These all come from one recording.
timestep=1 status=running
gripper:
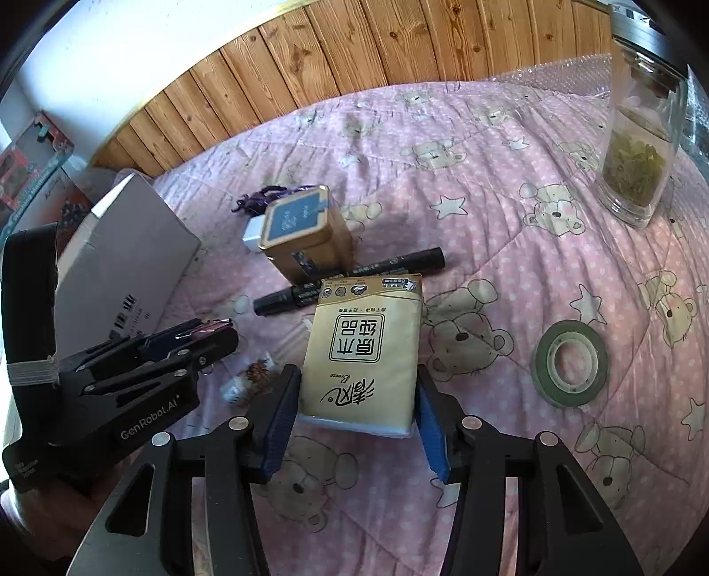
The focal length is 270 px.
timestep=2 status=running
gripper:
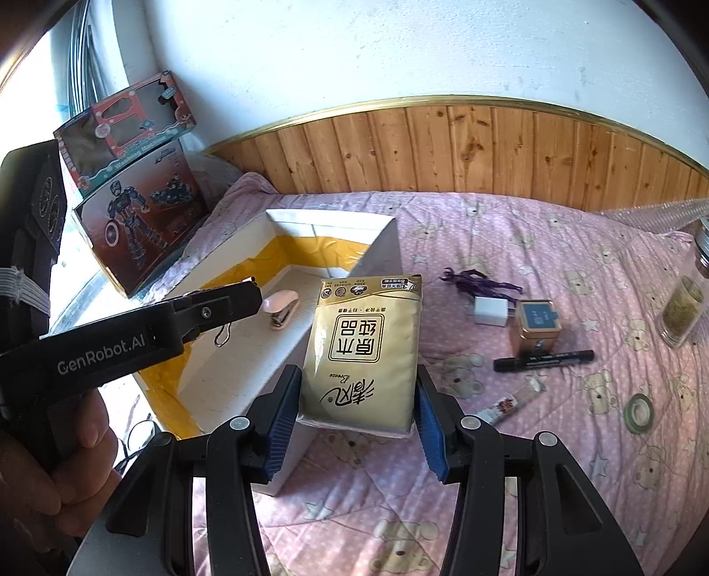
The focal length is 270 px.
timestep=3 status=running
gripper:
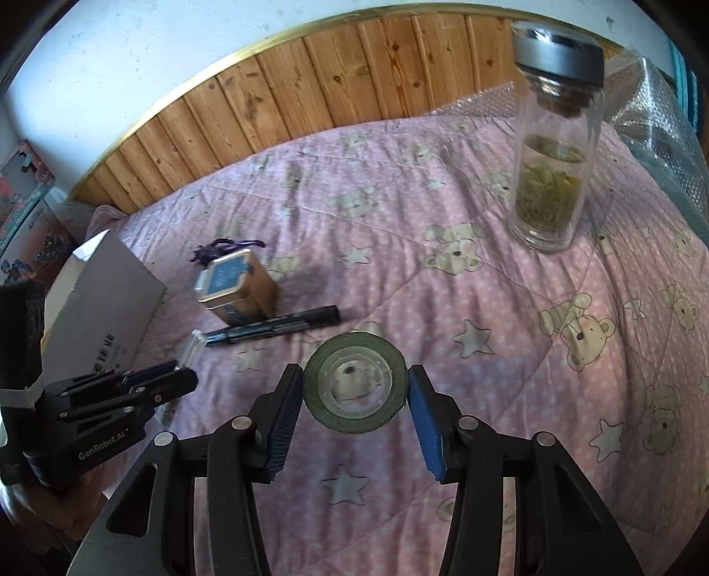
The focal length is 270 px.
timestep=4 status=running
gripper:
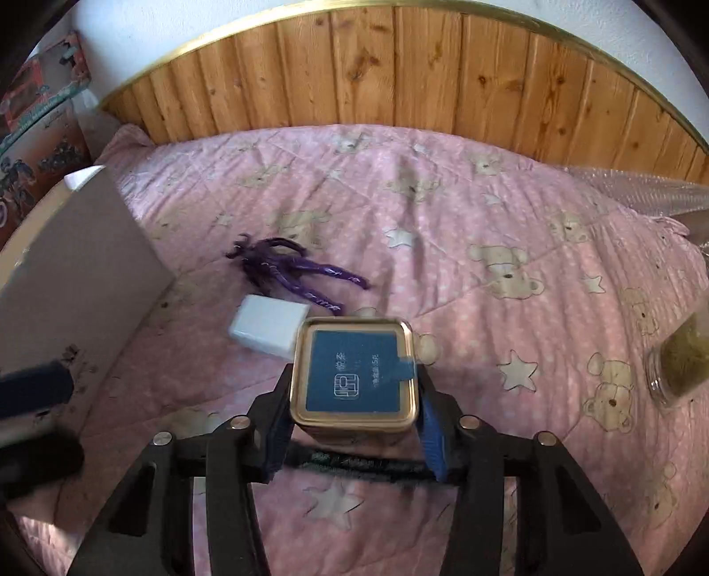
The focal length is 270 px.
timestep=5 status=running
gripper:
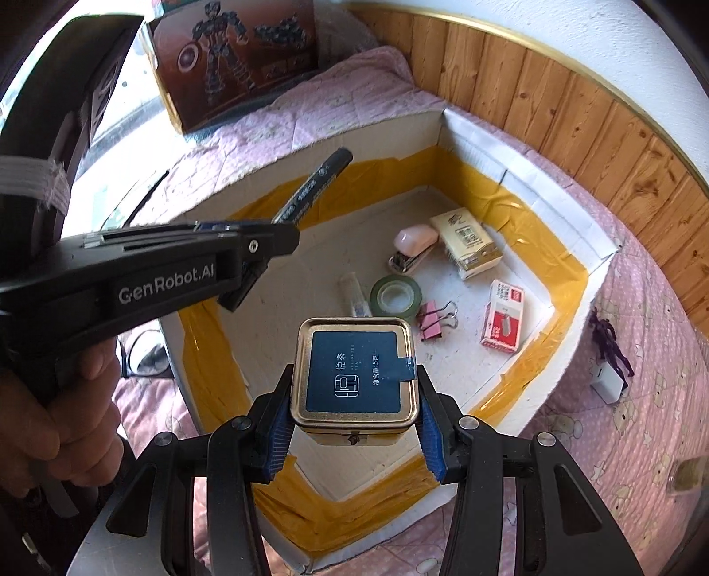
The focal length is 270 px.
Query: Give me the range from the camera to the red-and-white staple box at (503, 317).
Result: 23.4 centimetres.
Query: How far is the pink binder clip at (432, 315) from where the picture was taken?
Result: 23.9 centimetres.
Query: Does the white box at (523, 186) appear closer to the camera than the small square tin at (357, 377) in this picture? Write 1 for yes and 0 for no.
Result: 0
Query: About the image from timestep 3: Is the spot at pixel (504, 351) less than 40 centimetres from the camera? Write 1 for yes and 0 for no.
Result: 1
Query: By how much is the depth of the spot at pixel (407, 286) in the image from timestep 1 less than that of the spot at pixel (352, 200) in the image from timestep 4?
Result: 12.1 centimetres.
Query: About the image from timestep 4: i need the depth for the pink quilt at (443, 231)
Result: 21.6 centimetres.
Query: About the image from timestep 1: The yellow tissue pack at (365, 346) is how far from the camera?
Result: 11.4 centimetres.
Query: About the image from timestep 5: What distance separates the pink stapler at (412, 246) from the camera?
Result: 24.4 centimetres.
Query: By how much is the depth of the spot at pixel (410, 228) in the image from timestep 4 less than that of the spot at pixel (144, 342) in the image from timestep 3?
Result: 4.6 centimetres.
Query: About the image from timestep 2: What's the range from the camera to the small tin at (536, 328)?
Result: 23.4 centimetres.
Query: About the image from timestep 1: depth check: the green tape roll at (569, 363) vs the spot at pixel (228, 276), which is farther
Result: The spot at pixel (228, 276).
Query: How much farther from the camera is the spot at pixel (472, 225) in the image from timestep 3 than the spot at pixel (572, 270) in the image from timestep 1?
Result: 9.4 centimetres.
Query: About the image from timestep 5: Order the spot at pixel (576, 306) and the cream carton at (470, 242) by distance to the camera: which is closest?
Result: The spot at pixel (576, 306).
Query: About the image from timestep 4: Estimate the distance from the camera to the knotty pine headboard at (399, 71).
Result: 28.2 centimetres.
